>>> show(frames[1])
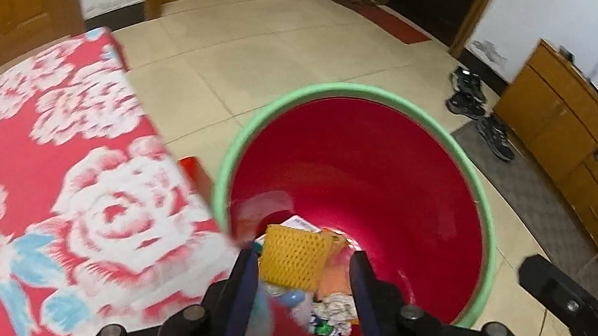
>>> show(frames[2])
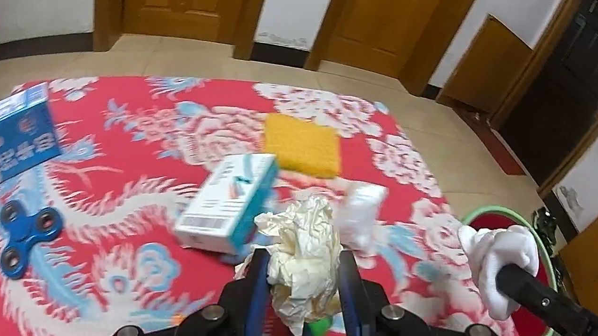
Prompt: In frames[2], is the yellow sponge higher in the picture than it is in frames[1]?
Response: yes

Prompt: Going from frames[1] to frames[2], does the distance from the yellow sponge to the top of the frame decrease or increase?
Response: decrease

